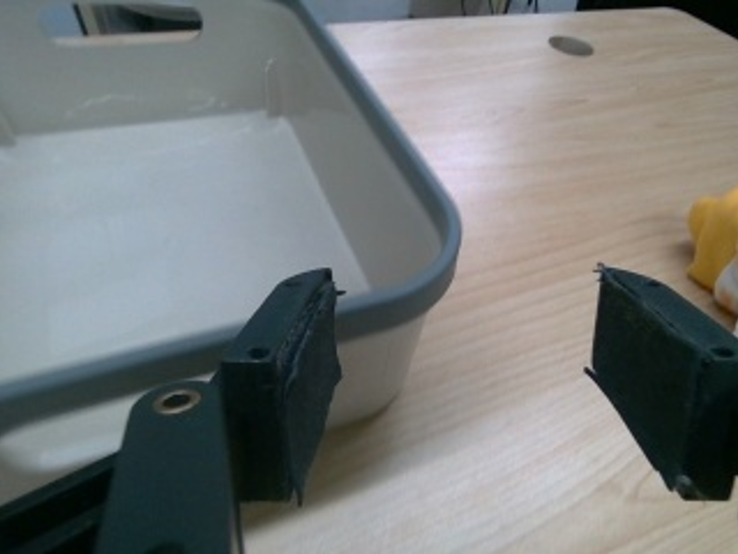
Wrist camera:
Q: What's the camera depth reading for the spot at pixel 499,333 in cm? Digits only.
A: 24.9
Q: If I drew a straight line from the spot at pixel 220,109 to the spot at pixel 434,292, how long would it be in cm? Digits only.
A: 27.3
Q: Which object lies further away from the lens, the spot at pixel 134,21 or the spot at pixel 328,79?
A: spot at pixel 134,21
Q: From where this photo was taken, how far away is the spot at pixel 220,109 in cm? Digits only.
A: 36.1
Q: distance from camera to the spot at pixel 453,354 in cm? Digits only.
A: 23.9
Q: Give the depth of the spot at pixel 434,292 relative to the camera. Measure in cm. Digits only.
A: 15.0
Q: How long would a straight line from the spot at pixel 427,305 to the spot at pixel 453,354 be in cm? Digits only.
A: 9.5
